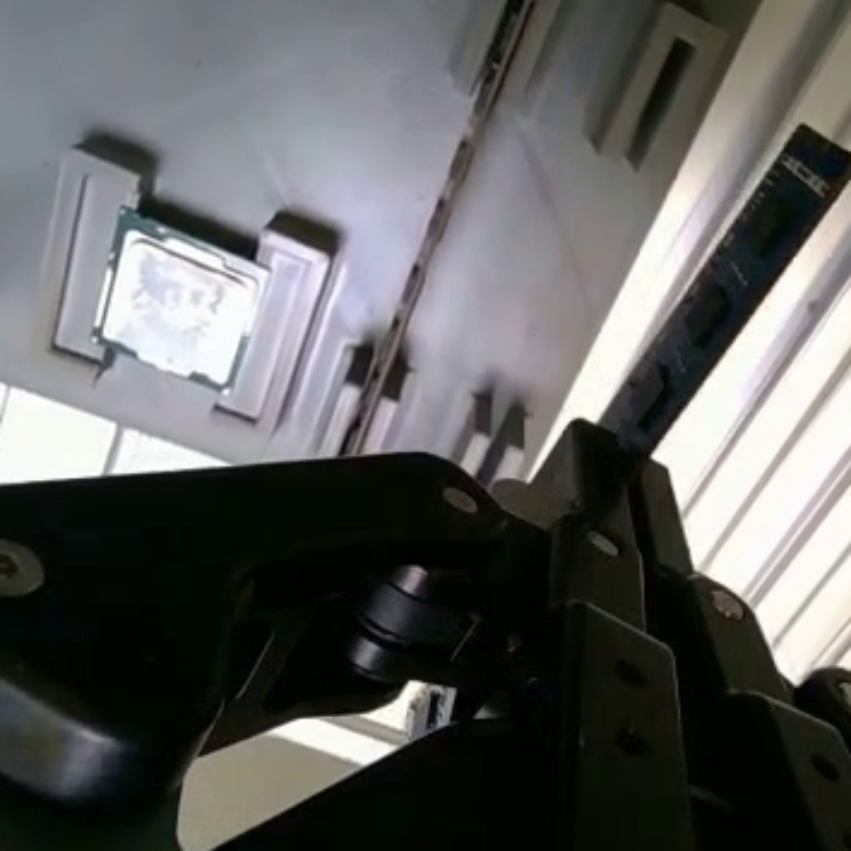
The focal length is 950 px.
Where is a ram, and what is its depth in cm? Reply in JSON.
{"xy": [729, 284], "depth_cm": 13.6}
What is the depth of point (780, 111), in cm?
23.7
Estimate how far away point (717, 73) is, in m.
0.221
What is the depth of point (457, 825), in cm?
7.7
